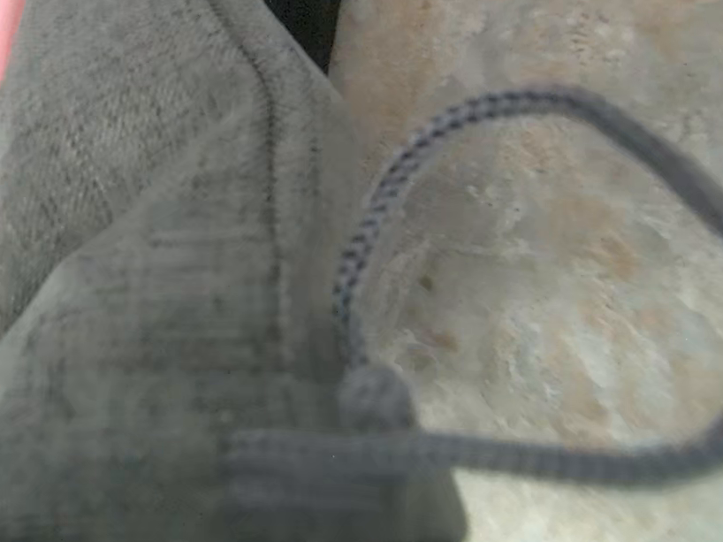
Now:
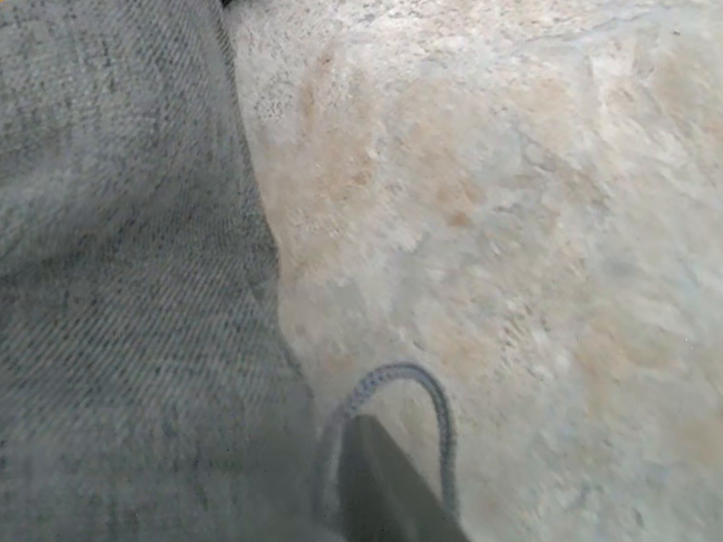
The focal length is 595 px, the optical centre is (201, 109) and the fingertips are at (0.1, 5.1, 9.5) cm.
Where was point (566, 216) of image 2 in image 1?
out of view
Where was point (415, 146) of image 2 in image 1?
out of view
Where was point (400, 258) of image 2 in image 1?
[476, 40]
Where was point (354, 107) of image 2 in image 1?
out of view
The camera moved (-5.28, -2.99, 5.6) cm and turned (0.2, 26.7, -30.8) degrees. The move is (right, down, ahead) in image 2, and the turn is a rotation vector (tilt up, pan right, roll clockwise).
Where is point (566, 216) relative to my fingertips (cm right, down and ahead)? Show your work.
In image 1: out of view, so can't triangulate
Depth ≈ 13.9 cm
Right of the camera ≈ 8.6 cm
Down from the camera ≈ 2.3 cm
Offset = (right, down, depth) - fingertips = (8.6, 2.3, 13.9) - (0.1, 5.1, 9.5) = (8.5, -2.8, 4.4) cm
Between the fingers? no
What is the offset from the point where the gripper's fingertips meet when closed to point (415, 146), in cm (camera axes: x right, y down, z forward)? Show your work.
In image 1: out of view, so can't triangulate
Depth ≈ 15.2 cm
Right of the camera = (x - centre x) × depth / focal length = (415 - 201) × 15.2 / 595 = 5.5 cm
Down from the camera = (y - centre y) × depth / focal length = (146 - 109) × 15.2 / 595 = 0.9 cm
Offset = (right, down, depth) - fingertips = (5.5, 0.9, 15.2) - (0.1, 5.1, 9.5) = (5.4, -4.2, 5.7) cm
Between the fingers? no
